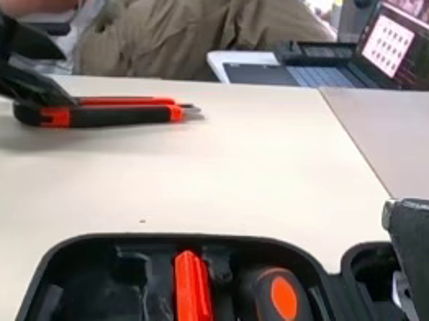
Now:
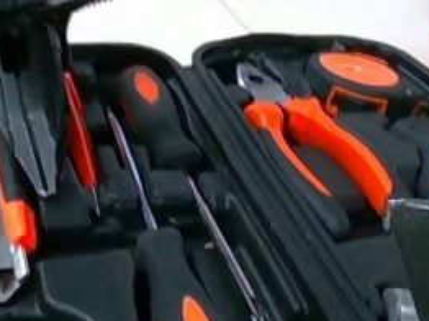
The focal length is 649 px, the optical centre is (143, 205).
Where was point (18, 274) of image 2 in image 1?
out of view
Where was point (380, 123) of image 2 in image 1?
out of view
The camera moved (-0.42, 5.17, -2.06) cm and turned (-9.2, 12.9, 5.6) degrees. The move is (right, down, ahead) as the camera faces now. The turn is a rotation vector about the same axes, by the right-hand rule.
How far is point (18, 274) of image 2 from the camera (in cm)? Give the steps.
Same point in image 1: out of view, so can't triangulate
Depth by eye ≈ 23.2 cm
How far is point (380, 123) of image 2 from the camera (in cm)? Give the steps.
Same point in image 1: out of view, so can't triangulate
Depth by eye ≈ 33.1 cm
